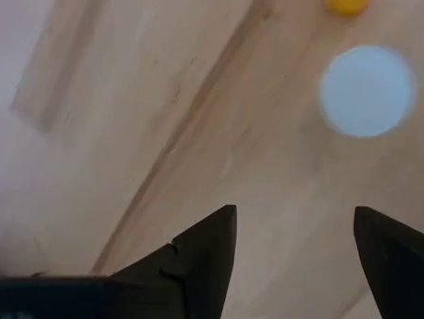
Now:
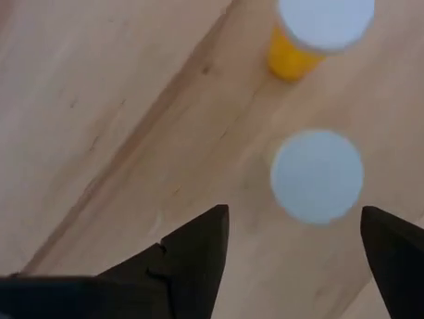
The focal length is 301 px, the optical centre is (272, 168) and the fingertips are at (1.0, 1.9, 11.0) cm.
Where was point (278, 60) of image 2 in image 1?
out of view
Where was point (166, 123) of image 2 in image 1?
[233, 70]
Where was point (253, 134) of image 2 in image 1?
[314, 73]
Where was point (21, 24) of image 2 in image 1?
out of view
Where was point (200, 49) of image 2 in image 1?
out of view
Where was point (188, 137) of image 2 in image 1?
[253, 81]
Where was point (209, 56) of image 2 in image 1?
[268, 2]
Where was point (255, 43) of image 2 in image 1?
out of view
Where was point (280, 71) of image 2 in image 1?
[339, 6]
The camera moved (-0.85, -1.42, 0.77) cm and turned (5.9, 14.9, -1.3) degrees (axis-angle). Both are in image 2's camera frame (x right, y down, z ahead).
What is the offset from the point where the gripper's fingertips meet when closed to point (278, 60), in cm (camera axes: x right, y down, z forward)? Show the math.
In image 1: out of view, so can't triangulate
Estimated depth: about 12.3 cm
Right of the camera = (x - centre x) * depth / focal length = (278 - 272) * 12.3 / 301 = 0.2 cm
Down from the camera = (y - centre y) * depth / focal length = (60 - 168) * 12.3 / 301 = -4.4 cm
Offset = (right, down, depth) - fingertips = (0.2, -4.4, 12.3) - (1.0, 1.9, 11.0) = (-0.8, -6.3, 1.3) cm
If I closed now, would that point be between the fingertips? no
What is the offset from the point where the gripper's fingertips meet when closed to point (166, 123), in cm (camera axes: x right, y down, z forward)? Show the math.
In image 1: (233, 70)
Lens distortion: small
Corrected for the turn = (233, 70) rotated by (-5.9, -14.9, 1.3) degrees = (153, 96)
Shift in y = 96 - 123 = -27 px
Pixels from centre = 96 - 168 = -72 px
Depth = (focal length * move down - pixels from centre * move ahead) / shift = (301 * (-1.42) - (-72) * 0.77) / (-27) = (-427.42 - (-55.44)) / (-27) = -371.98 / (-27) = 13.8 cm
Right of the camera = (x - centre x) * depth / focal length = (166 - 272) * 13.8 / 301 = -4.9 cm
Down from the camera = (y - centre y) * depth / focal length = (123 - 168) * 13.8 / 301 = -2.1 cm
Offset = (right, down, depth) - fingertips = (-4.9, -2.1, 13.8) - (1.0, 1.9, 11.0) = (-5.9, -4.0, 2.8) cm
If I closed now, would that point be between the fingertips? no
